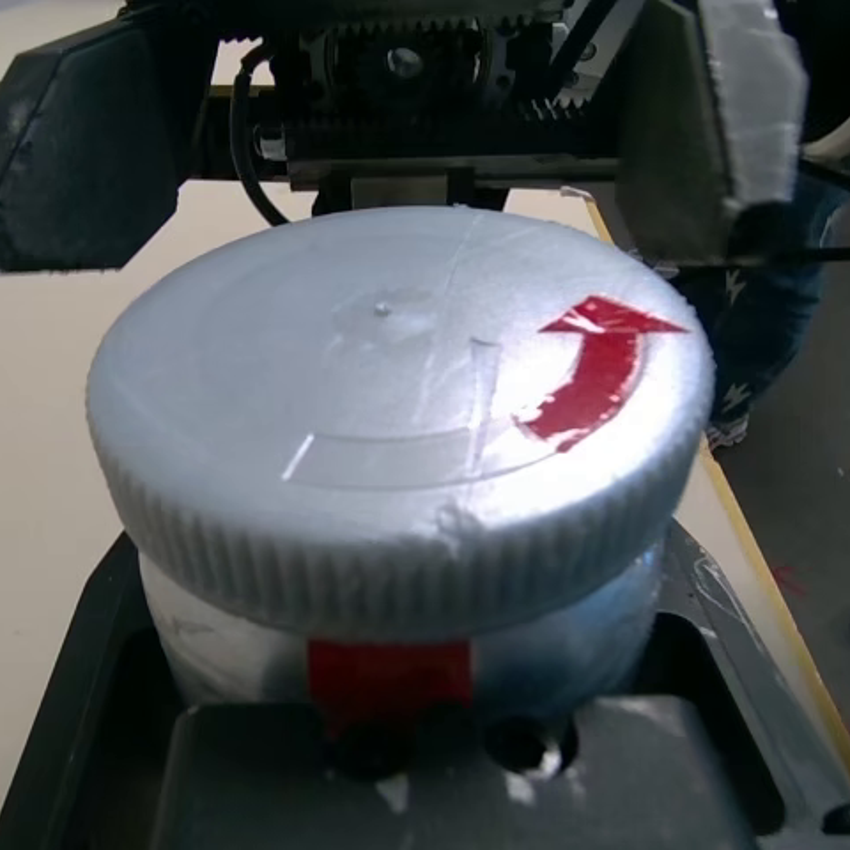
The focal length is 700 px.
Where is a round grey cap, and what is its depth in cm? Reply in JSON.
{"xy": [411, 424], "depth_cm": 6.1}
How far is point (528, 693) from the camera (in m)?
0.064
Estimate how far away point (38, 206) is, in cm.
10.2
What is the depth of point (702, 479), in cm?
33.1
